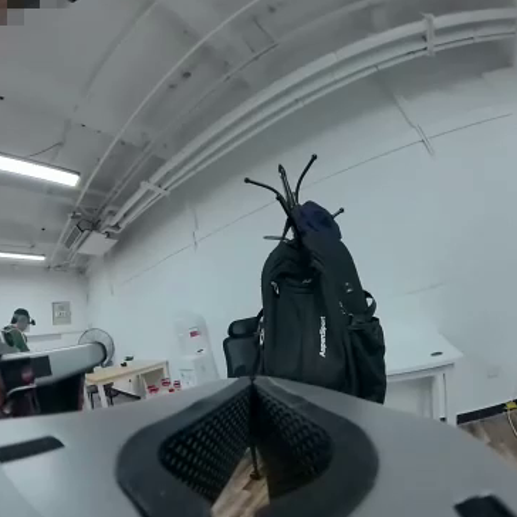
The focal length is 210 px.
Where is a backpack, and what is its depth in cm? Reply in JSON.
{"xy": [321, 331], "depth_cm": 49.7}
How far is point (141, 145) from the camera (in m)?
2.414
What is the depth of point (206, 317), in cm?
230.9
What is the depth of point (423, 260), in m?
1.280
